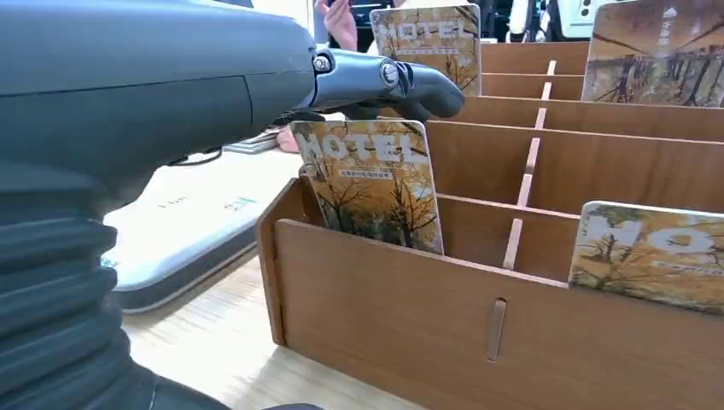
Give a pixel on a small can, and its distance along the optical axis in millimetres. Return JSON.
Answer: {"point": null, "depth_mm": null}
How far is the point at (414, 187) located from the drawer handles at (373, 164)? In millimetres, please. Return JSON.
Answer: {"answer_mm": null}
How far back from the lens is the point at (379, 131)? In millimetres, please. Return JSON.
Answer: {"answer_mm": 120}
Find a card. Give the pixel, then the depth in millimetres. Return JSON.
Answer: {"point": [375, 183], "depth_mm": 137}
